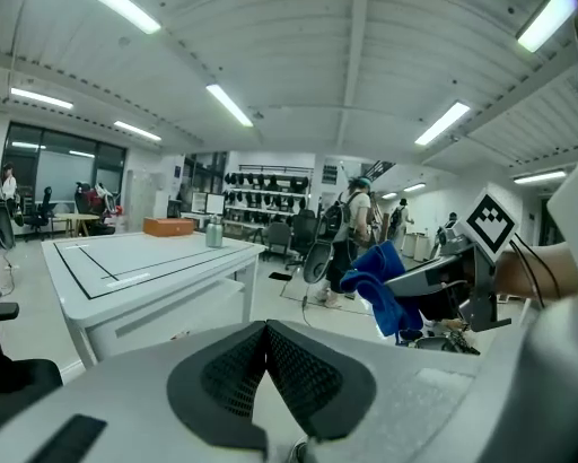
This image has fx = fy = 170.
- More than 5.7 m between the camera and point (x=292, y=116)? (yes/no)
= no
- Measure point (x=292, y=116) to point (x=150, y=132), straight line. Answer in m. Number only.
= 3.269
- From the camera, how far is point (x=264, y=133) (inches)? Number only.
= 149.3
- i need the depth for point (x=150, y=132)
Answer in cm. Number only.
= 288.6
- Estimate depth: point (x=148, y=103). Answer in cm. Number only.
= 218.9
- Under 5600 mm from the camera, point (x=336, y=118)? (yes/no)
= yes
